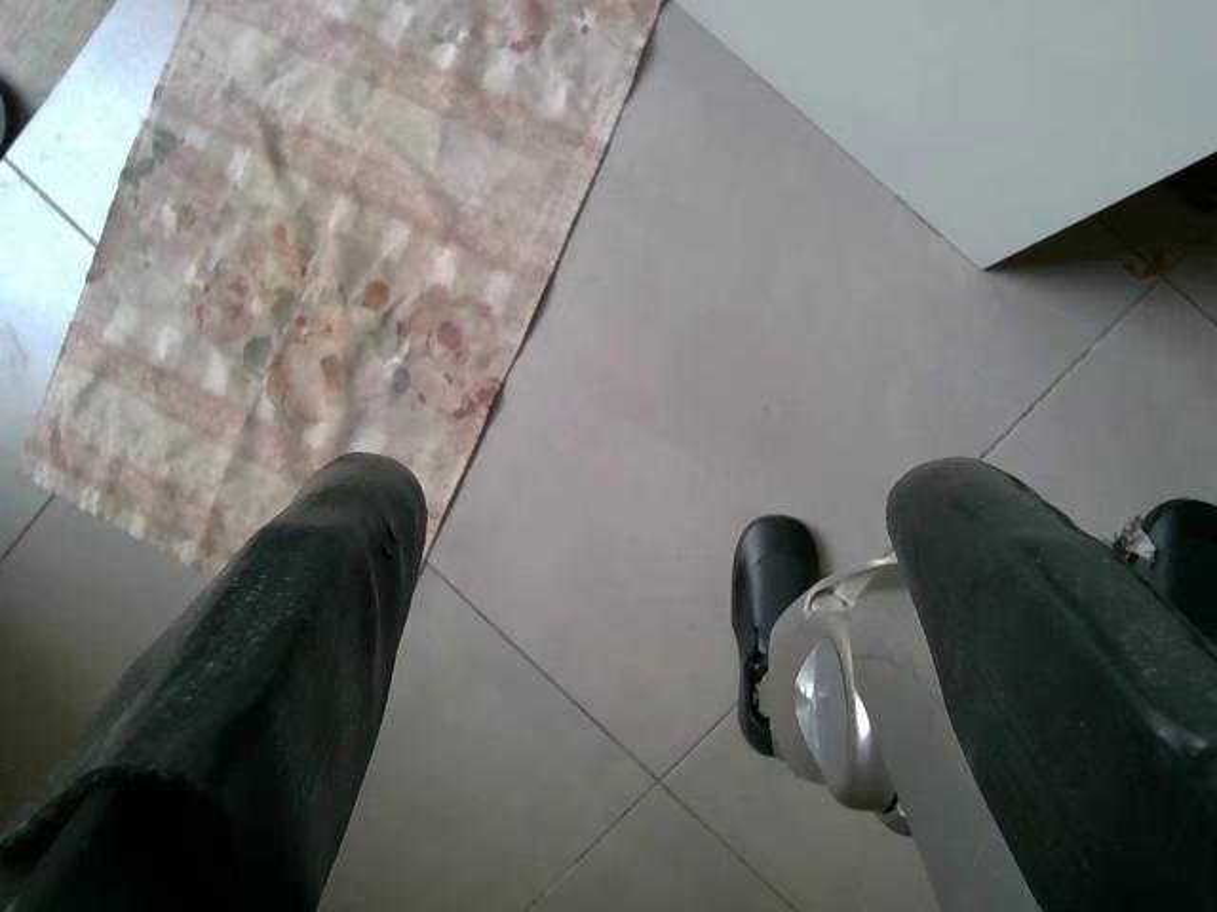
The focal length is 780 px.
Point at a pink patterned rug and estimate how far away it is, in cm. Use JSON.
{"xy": [345, 249], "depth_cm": 65.4}
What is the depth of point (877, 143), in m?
0.561
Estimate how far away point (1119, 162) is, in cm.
38.2
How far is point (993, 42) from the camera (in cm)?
37.5
